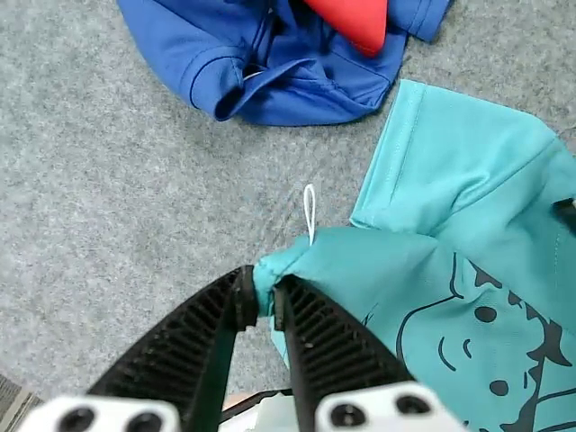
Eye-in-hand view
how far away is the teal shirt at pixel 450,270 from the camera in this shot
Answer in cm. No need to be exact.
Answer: 23 cm
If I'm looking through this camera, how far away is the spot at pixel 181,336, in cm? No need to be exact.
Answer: 10 cm
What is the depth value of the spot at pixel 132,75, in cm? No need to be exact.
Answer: 27 cm
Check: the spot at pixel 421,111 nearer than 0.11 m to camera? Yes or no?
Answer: No
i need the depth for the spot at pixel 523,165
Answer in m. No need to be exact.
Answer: 0.23 m
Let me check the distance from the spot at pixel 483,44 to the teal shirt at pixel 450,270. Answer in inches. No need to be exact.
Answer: 5 in
